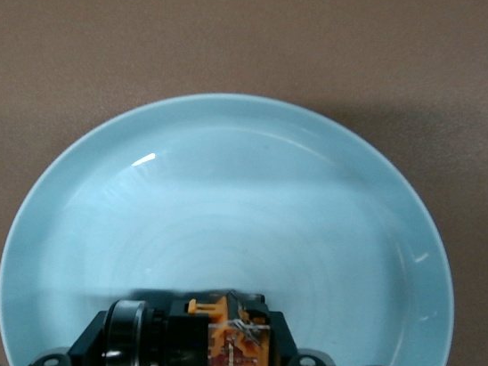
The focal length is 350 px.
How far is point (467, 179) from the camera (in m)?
0.143
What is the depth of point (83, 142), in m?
0.134
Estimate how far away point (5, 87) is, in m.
0.146
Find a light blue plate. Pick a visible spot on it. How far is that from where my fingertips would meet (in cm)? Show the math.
Where the fingertips would meet: at (189, 338), depth ≈ 16.4 cm
Light blue plate: at (248, 194), depth ≈ 14.4 cm
Forward = object depth - fingertip depth = 14.4 - 16.4 = -2.0 cm
Right of the fingertips ≈ 2.6 cm
Down from the fingertips ≈ -6.8 cm
Straight-line distance = √(forward² + right² + down²) = √((-2.0)² + 2.6² + (-6.8)²) = 7.5 cm
